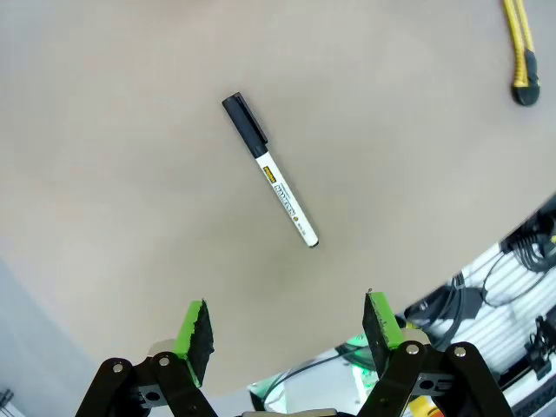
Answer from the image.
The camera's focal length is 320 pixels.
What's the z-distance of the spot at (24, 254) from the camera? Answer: 27.9 centimetres
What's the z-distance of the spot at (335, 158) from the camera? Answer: 24.4 centimetres
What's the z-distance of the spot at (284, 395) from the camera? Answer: 49.3 centimetres
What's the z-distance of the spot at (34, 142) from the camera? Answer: 23.7 centimetres
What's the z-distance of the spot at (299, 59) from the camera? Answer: 21.9 centimetres
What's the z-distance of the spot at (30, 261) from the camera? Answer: 28.2 centimetres
